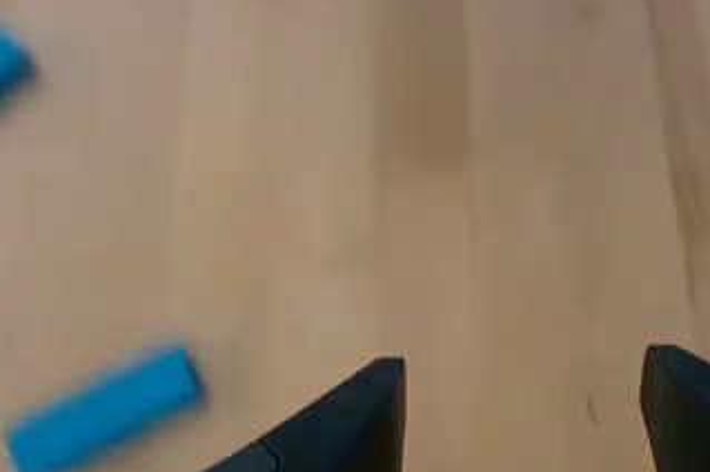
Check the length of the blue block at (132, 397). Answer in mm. Approx. 78 mm.
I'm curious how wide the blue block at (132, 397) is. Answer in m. Approx. 0.026 m.
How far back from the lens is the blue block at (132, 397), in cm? Approx. 29.2 cm.
